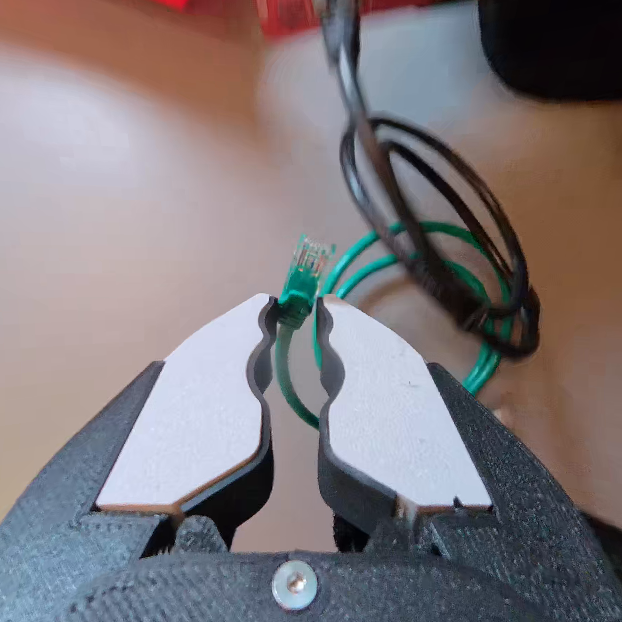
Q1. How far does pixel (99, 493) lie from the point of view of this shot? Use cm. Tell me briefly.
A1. Measured from the camera, pixel (99, 493) is 6.2 cm away.

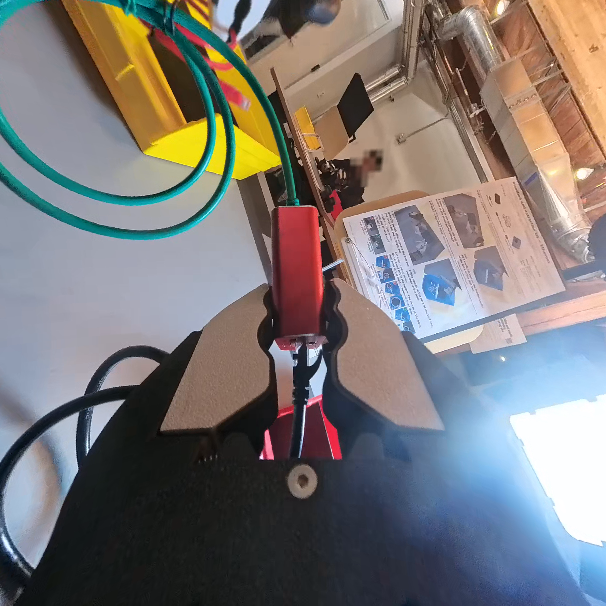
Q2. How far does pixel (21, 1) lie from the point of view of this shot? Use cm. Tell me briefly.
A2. Measured from the camera, pixel (21, 1) is 10.4 cm away.

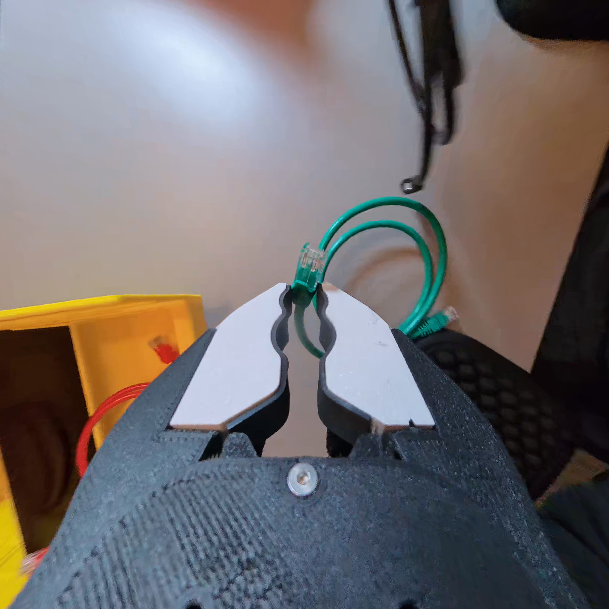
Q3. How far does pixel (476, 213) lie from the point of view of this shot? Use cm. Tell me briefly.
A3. Measured from the camera, pixel (476, 213) is 23.1 cm away.

